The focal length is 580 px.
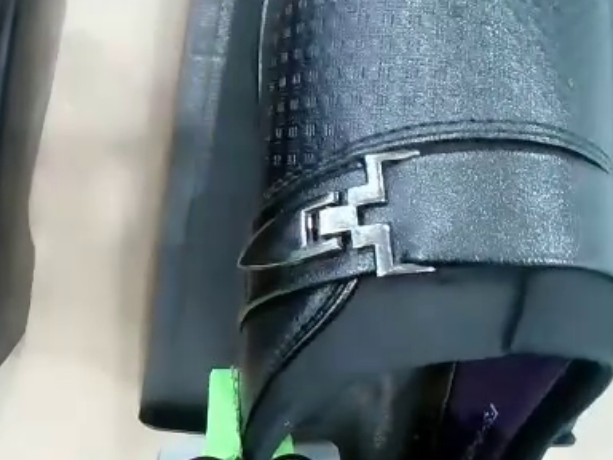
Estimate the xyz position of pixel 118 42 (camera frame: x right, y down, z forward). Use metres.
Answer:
(-0.092, -0.095, 0.269)

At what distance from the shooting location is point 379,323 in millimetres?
99

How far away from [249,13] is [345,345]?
12.6 cm

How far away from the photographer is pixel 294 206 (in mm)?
108

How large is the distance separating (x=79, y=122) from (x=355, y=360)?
217 millimetres

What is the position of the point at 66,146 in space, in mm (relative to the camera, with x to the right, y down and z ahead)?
(-117, -42, 264)

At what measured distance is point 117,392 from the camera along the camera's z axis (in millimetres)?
269

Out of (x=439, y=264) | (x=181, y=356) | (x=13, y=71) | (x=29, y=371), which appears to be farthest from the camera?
(x=29, y=371)

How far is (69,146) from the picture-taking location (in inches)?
10.39

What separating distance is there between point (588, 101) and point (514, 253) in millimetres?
39

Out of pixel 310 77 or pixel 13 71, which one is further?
pixel 13 71

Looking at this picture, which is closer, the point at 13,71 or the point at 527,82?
the point at 527,82

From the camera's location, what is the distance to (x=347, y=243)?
0.332 feet

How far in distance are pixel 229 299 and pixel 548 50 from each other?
0.465 feet

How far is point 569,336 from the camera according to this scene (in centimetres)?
9.7

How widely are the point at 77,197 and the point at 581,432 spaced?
329mm

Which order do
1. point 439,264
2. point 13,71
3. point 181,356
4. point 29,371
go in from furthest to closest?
1. point 29,371
2. point 181,356
3. point 13,71
4. point 439,264

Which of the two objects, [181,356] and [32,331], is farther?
[32,331]

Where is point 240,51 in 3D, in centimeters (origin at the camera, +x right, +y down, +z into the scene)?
(-2.1, -6.0, 18.7)

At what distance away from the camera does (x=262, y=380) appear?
0.353 feet

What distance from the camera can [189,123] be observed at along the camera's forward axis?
0.632ft

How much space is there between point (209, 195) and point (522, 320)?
128 millimetres

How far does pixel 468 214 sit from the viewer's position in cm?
9.9
